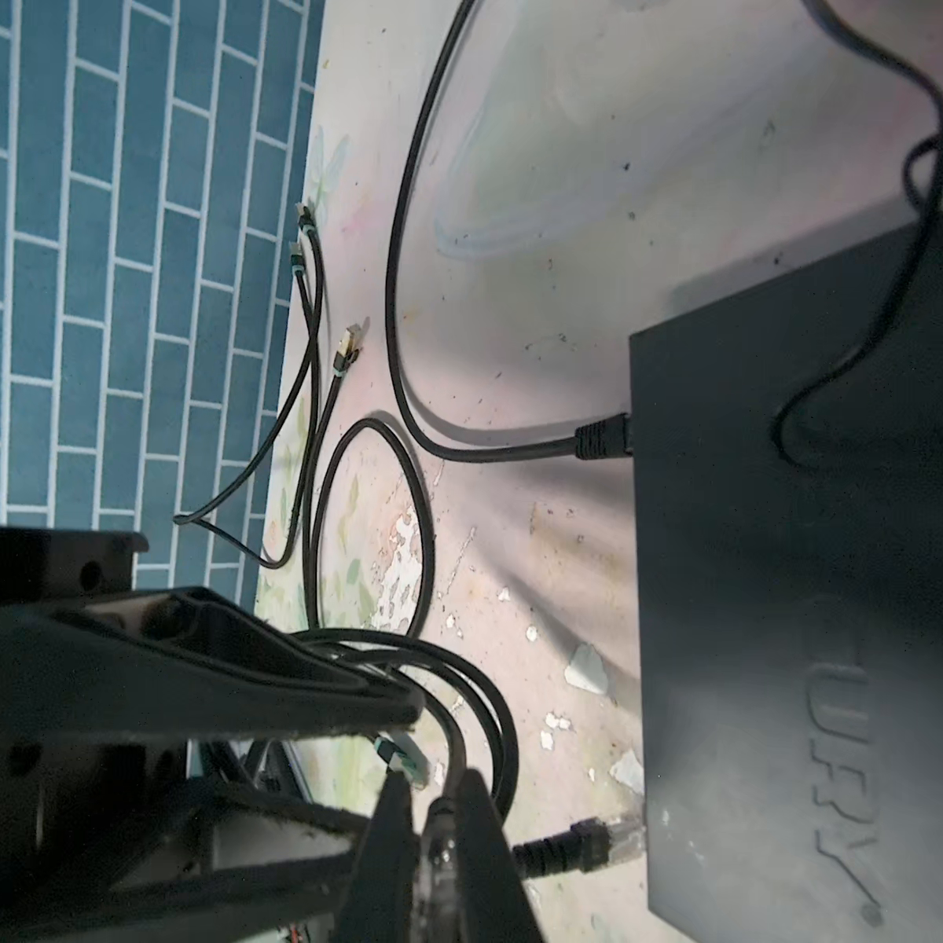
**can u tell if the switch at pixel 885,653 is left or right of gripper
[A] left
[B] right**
[B] right

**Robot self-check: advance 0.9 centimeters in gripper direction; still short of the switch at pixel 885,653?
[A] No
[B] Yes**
[B] Yes

